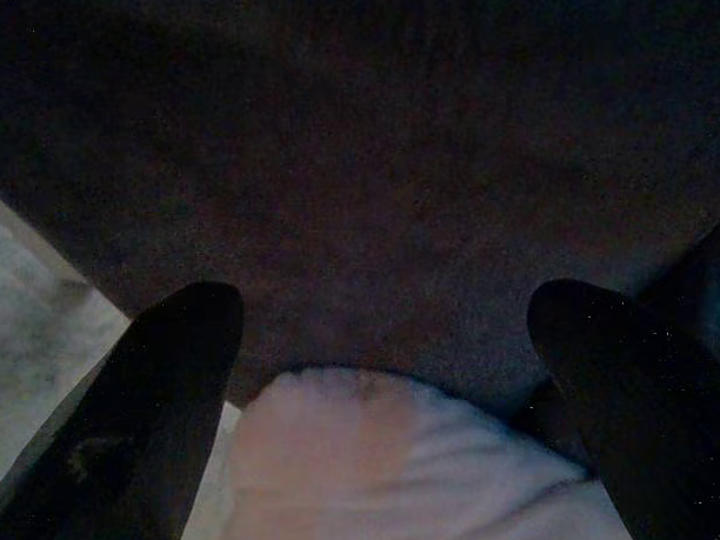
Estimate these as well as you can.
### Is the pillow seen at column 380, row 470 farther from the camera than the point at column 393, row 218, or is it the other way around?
The pillow seen at column 380, row 470.

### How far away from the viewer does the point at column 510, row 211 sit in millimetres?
138 mm.

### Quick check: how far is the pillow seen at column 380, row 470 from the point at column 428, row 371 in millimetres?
45 mm.

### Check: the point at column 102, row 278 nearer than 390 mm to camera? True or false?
True.

